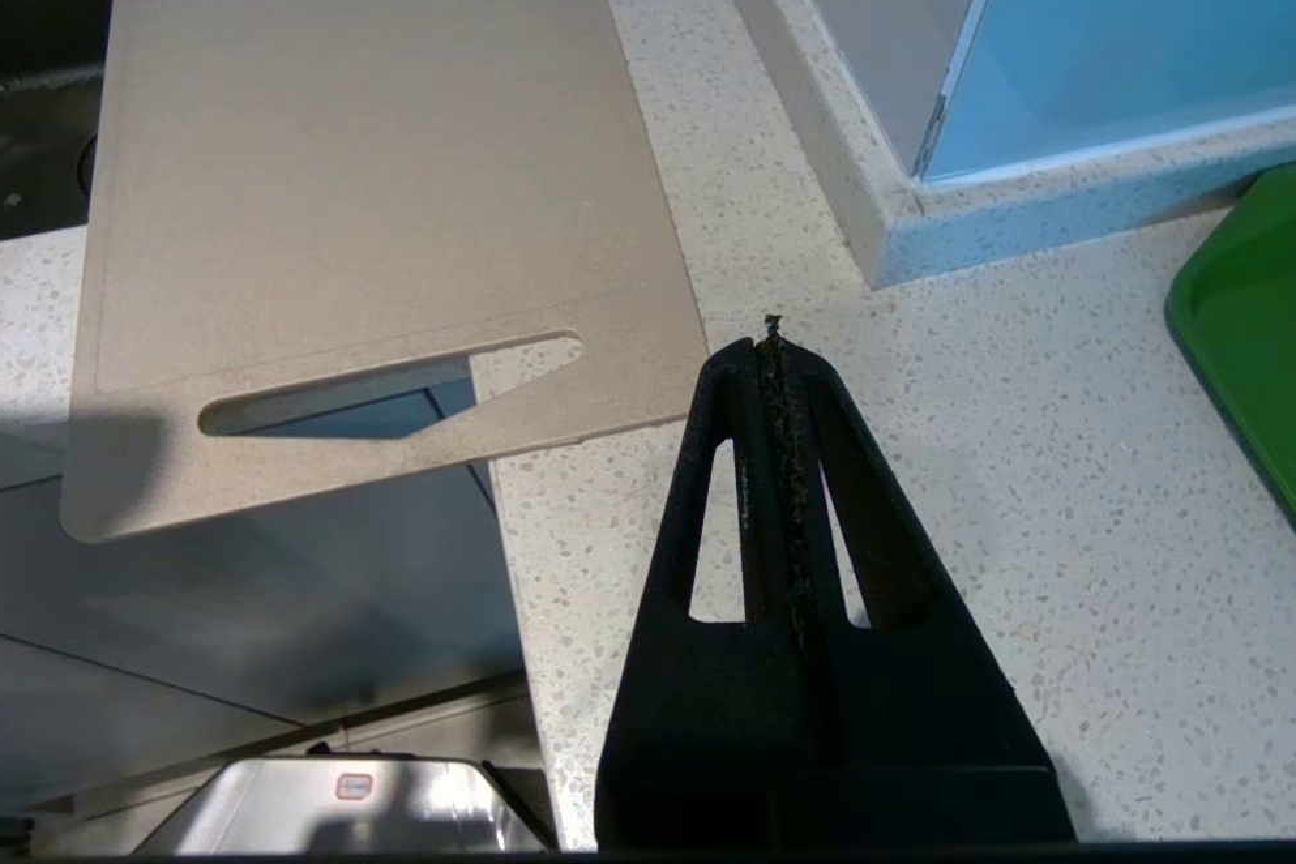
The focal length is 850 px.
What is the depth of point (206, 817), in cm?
89.5
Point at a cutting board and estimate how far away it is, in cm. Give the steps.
Position in the image: (377, 196)
Endpoints: (89, 232), (674, 232)
Size in pixels = 674 − 89 = 585 px
Real size ≈ 26.5 cm
Depth = focal length × real size / size in pixels = 850 × 26.5 / 585 = 38.5 cm
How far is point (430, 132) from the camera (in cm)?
40.2
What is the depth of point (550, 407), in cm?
33.2
